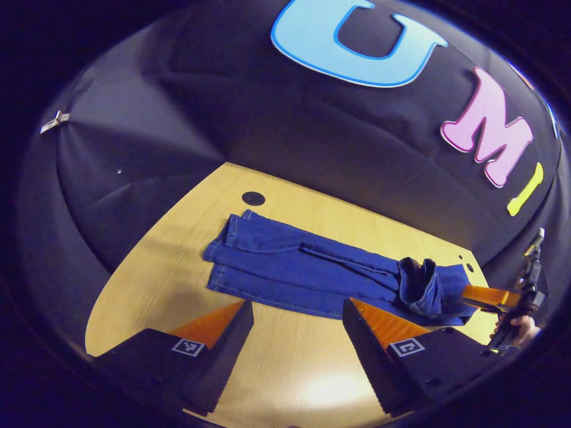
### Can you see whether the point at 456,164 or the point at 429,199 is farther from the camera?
The point at 429,199.

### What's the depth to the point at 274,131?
40.1 cm.

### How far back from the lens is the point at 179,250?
29.2 cm.

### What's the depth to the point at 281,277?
30.7 cm.

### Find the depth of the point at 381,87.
24.6 cm.

